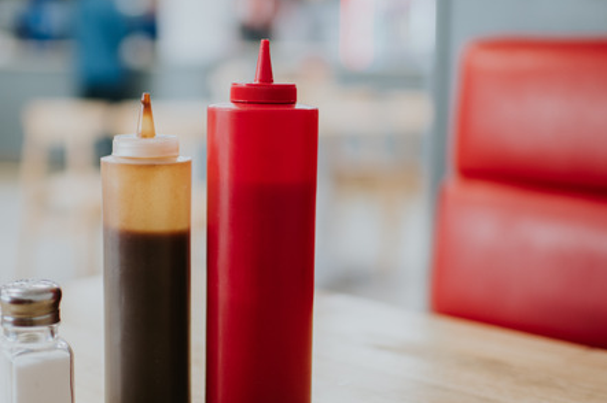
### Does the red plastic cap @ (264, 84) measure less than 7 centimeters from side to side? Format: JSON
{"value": true}

